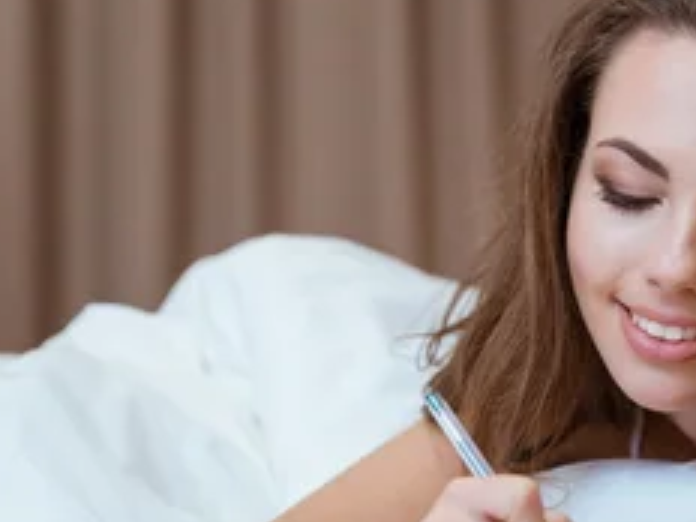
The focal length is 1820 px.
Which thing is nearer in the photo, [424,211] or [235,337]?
[235,337]

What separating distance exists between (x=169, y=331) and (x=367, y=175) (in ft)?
3.55

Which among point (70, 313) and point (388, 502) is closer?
point (388, 502)

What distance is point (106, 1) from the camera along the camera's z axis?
2.81 metres

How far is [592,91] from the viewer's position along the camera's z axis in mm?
1345

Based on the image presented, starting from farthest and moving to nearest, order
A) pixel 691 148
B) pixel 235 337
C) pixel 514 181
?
pixel 235 337, pixel 514 181, pixel 691 148

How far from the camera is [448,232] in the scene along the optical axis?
2.83m

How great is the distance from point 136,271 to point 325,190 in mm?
312

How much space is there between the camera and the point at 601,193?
1252 mm

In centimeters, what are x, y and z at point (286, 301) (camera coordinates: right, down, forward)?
(-6, 4, 171)

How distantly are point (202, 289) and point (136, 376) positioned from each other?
0.62 feet

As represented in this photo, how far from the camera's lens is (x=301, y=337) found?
5.42 ft

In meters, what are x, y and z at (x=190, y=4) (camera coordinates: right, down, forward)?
(-0.24, -0.40, 2.82)

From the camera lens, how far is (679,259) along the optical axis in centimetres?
116

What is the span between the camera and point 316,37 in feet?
9.20

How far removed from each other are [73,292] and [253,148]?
35 centimetres

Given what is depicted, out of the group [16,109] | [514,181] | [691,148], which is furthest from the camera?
[16,109]

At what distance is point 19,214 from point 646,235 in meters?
1.71

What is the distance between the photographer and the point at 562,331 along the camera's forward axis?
1348 millimetres

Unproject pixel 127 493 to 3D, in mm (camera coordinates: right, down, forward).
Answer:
(-167, 176, 1411)

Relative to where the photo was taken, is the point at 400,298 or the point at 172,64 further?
the point at 172,64

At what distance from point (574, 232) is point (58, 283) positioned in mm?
1659

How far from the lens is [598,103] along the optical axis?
130cm
